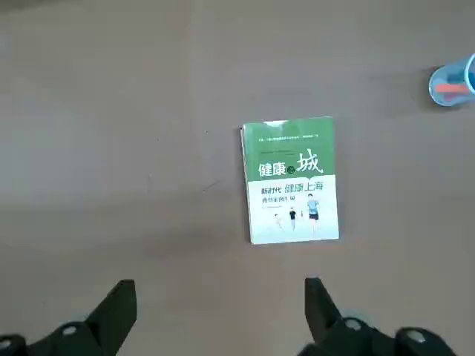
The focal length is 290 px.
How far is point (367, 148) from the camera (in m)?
0.601
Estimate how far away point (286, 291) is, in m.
0.625
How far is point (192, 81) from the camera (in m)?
0.589
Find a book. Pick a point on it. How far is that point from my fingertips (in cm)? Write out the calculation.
Where the fingertips would meet: pixel (222, 279), depth ≈ 15.6 cm
Book: pixel (289, 153), depth ≈ 55.8 cm
Ahead = object depth - fingertip depth = 55.8 - 15.6 = 40.2 cm
Right of the fingertips ≈ 10.8 cm
Down from the fingertips ≈ -10.4 cm
Straight-line distance = √(ahead² + right² + down²) = √(40.2² + 10.8² + (-10.4)²) = 42.9 cm
